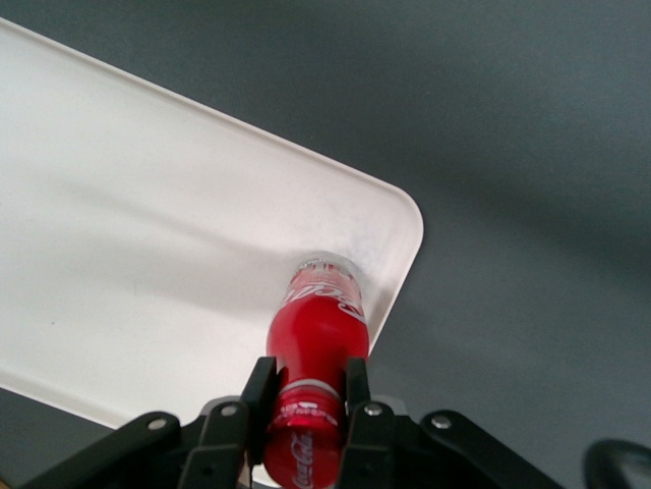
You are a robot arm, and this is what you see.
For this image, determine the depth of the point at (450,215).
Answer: 0.30 meters
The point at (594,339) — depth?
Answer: 0.32 meters
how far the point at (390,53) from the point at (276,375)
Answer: 0.24 meters
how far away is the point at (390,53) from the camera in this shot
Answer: 0.28 meters
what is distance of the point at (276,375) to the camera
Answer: 0.15 meters
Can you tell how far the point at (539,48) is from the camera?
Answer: 0.28 meters
